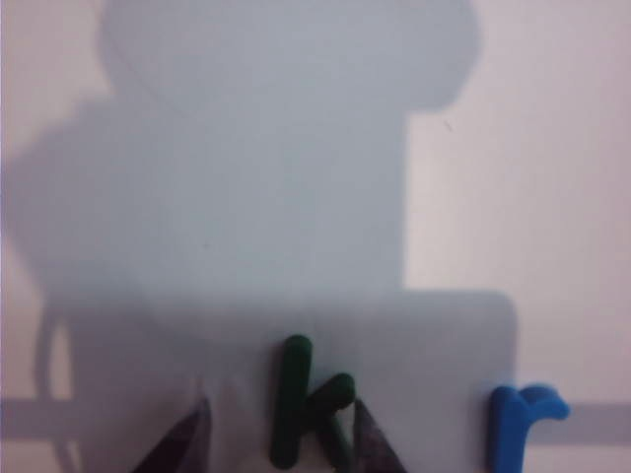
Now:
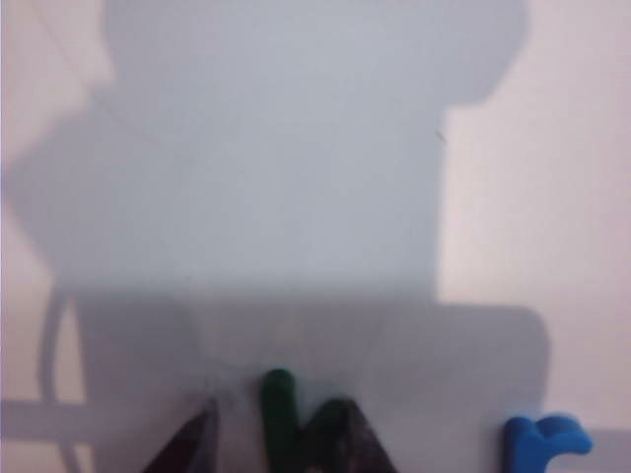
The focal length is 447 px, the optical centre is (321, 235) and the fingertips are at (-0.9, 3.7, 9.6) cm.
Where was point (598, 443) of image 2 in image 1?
[575, 412]
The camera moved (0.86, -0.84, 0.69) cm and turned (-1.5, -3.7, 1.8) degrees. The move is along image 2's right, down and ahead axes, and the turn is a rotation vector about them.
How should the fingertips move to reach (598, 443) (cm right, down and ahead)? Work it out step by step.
Match in image 1: (575, 412)
Lens distortion: small
With the camera's turn undone = (575, 412) rotated by (1.5, 3.7, -1.8) degrees = (617, 397)
Parallax in y = 397 - 443 = -46 px
Pixels from centre = 397 - 235 = 162 px
Depth = (focal length * move down - pixels from centre * move ahead) / parallax = (447 * (-0.84) - 162 * 0.69) / (-46) = (-375.48 - 111.78) / (-46) = -487.26 / (-46) = 10.6 cm
Right of the camera = (x - centre x) * depth / focal length = (598 - 321) * 10.6 / 447 = 6.6 cm
Down from the camera = (y - centre y) * depth / focal length = (443 - 235) * 10.6 / 447 = 4.9 cm
Offset = (right, down, depth) - fingertips = (6.6, 4.9, 10.6) - (-0.9, 3.7, 9.6) = (7.5, 1.2, 1.0) cm
Between the fingers? no
